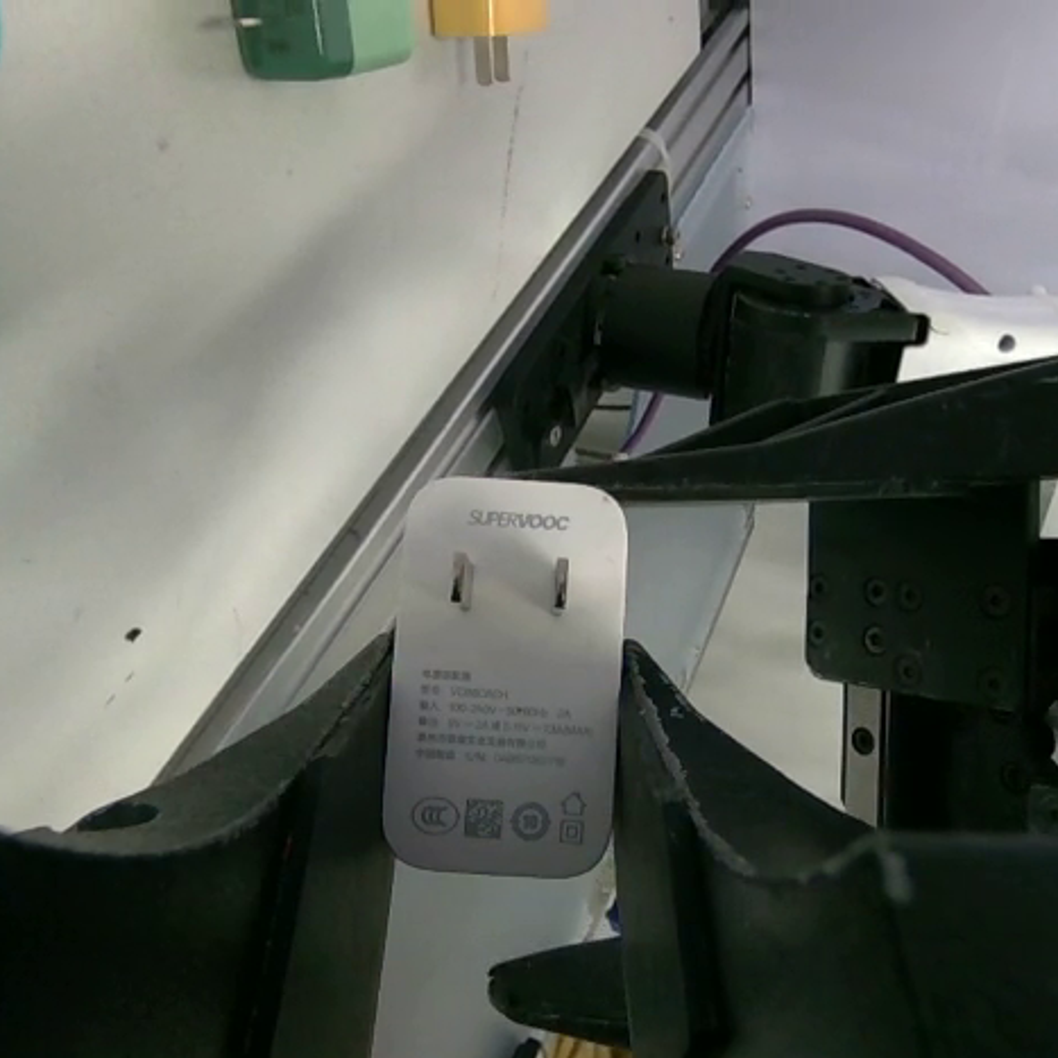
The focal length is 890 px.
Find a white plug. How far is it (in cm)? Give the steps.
Position in the image: (508, 735)
Opposite edges: (492, 875), (519, 484)
Span in pixels = √((519 − 492)² + (875 − 484)²) = 392 px
Actual span ≈ 5.4 cm
Distance = focal length × actual span ÷ span in pixels = 890 × 5.4 ÷ 392 = 12.3 cm
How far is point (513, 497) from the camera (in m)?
0.13
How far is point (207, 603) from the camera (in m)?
0.26
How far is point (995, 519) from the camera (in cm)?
15.7
